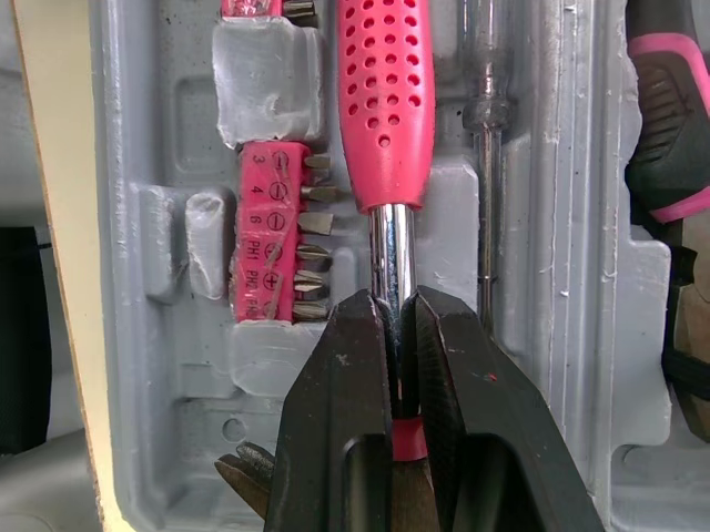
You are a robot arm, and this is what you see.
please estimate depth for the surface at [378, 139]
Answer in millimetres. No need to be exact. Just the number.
95
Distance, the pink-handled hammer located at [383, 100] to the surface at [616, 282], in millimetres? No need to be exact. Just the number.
68
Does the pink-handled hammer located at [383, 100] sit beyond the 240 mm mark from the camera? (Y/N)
N
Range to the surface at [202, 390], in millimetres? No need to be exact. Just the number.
124
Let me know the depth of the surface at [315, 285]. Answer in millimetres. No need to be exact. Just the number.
115
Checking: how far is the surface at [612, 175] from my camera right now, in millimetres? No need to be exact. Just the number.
100
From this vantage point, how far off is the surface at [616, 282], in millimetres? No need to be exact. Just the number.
101
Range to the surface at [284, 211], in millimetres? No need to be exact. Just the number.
110
